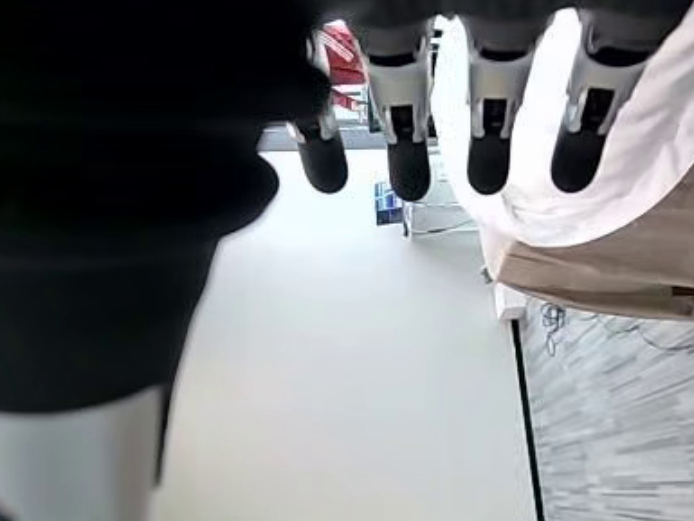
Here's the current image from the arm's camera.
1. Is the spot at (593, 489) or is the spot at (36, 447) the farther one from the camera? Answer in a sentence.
My answer is the spot at (593, 489).
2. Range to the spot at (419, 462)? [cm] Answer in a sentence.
I'd estimate 239.4 cm.
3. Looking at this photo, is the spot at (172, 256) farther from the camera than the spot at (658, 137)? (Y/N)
N
